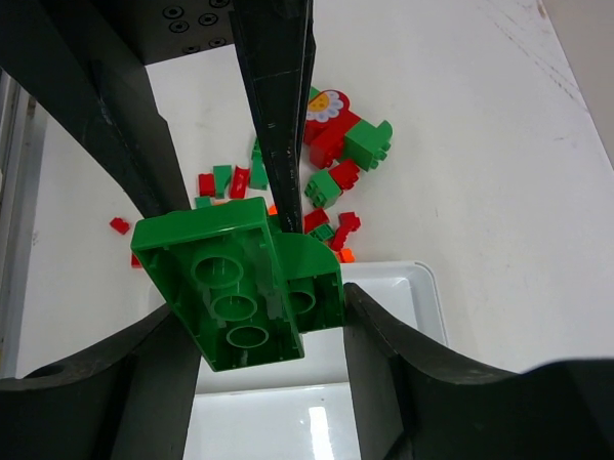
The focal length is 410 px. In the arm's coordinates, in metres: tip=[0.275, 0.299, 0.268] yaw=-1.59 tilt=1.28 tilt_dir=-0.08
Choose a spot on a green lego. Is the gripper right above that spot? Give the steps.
Green lego: pixel (248, 285)
Spot straight below the gripper: (273, 293)
Error right in the picture ≈ -0.012 m
Error up in the picture ≈ -0.007 m
Picture right, in the arm's axes = (cos(yaw), sin(yaw)) = (cos(-1.59), sin(-1.59)) = (-0.019, -1.000)
Picture up, in the arm's axes = (-sin(yaw), cos(yaw)) = (1.000, -0.019)
Move = error right · picture right + error up · picture up = -0.012 · (-0.019, -1.000) + (-0.007) · (1.000, -0.019) = (-0.007, 0.012) m
Target = tip + move = (0.275, 0.299) + (-0.007, 0.012) = (0.268, 0.311) m
Distance to move = √((-0.007)² + 0.012²) = 0.014 m
Lined up (within 0.02 m)? 0.014 < 0.02, so yes
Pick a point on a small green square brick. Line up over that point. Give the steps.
Small green square brick: pixel (220, 171)
Spot straight below the gripper: (273, 293)
Error right in the picture ≈ -0.022 m
Error up in the picture ≈ 0.192 m
Picture right, in the arm's axes = (cos(yaw), sin(yaw)) = (cos(-1.59), sin(-1.59)) = (-0.019, -1.000)
Picture up, in the arm's axes = (-sin(yaw), cos(yaw)) = (1.000, -0.019)
Move = error right · picture right + error up · picture up = -0.022 · (-0.019, -1.000) + 0.192 · (1.000, -0.019) = (0.192, 0.018) m
Target = tip + move = (0.275, 0.299) + (0.192, 0.018) = (0.467, 0.317) m
Distance to move = √(0.192² + 0.018²) = 0.193 m
Lined up already (within 0.02 m)? 0.193 ≥ 0.02, so no
